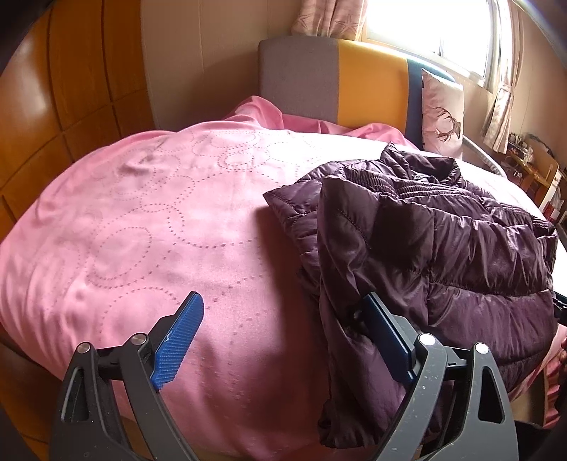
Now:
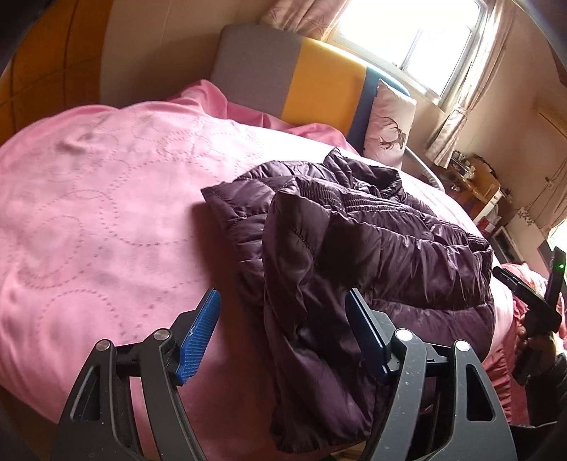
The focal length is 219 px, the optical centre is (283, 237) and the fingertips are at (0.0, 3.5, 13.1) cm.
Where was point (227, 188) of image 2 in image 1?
[287, 190]
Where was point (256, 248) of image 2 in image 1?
[315, 241]
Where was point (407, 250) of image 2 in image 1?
[463, 231]
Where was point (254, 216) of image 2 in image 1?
[313, 212]
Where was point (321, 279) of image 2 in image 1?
[374, 263]
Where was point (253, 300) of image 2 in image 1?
[312, 290]
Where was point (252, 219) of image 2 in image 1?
[311, 215]
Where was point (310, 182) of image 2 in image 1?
[358, 170]
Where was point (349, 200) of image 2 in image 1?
[402, 187]
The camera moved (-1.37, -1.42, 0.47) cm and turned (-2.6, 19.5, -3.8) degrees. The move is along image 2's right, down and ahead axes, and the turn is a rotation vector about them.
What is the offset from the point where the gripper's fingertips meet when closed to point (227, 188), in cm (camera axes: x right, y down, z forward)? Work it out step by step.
Same point in image 1: (287, 190)
Lens distortion: too large to triangulate
Estimated depth ≈ 22.1 cm
Right of the camera ≈ -5.9 cm
Down from the camera ≈ -5.1 cm
Offset = (right, down, depth) − fingertips = (-5.9, -5.1, 22.1) − (0.0, 3.5, 13.1) = (-5.9, -8.6, 9.0) cm
Would closing now pinch that exact spot? no
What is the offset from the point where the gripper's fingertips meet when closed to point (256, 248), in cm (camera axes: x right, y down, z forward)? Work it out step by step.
Same point in image 1: (315, 241)
Lens distortion: small
Corrected for the turn = (315, 241) rotated by (2.6, -19.5, 3.8) degrees = (240, 231)
Parallax in y = 231 − 248 = -17 px
Pixels from centre = 231 − 237 = -6 px
Depth = (focal length × move down − pixels from centre × move ahead) ÷ parallax = (219 × (-1.42) − (-6) × 0.47) ÷ (-17) = (-310.98 − (-2.82)) ÷ (-17) = -308.16 ÷ (-17) = 18.1 cm
Right of the camera = (x − centre x) × depth ÷ focal length = (256 − 283) × 18.1 ÷ 219 = -2.2 cm
Down from the camera = (y − centre y) × depth ÷ focal length = (248 − 237) × 18.1 ÷ 219 = 0.9 cm
Offset = (right, down, depth) − fingertips = (-2.2, 0.9, 18.1) − (0.0, 3.5, 13.1) = (-2.2, -2.6, 5.0) cm
Would closing now pinch that exact spot? no
